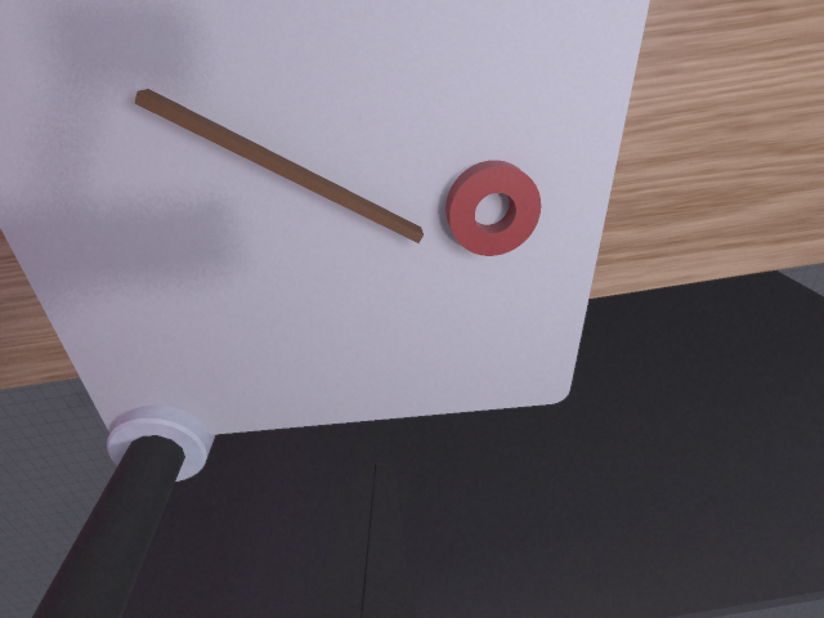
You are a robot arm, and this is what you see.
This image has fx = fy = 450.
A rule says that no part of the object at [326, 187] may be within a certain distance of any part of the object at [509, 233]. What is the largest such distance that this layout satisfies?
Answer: 21 mm
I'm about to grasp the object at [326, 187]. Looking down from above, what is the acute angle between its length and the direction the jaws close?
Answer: 30°
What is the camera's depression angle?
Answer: 58°
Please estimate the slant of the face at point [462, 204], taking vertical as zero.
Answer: 90°
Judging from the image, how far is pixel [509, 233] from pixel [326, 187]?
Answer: 144 mm
